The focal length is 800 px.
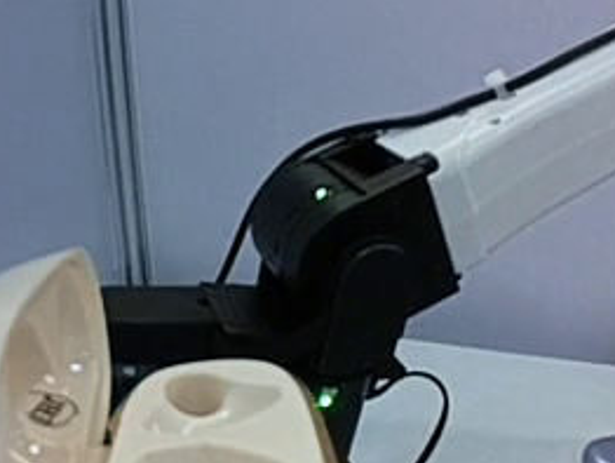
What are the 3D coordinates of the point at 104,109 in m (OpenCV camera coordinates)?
(-0.244, -0.146, 0.934)

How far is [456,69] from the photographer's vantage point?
794 mm

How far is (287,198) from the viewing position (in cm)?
32.9

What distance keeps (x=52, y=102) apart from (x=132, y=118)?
131mm

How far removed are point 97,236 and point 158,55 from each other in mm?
233

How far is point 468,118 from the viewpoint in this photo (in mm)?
336

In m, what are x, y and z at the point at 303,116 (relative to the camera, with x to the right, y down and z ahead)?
(-0.004, -0.126, 0.871)

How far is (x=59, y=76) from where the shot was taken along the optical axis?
0.842 metres

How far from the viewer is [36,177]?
0.824m

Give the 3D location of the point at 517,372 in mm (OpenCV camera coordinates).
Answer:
(210, 141, 773)

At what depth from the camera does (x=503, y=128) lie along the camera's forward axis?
12.65 inches

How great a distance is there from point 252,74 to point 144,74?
0.142 meters

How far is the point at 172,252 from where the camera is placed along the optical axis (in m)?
1.001

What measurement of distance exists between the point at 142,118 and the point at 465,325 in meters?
0.455

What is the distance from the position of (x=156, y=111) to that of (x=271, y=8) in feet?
0.653

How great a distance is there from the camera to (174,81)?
3.002 feet

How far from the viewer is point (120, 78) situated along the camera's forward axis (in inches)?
36.55
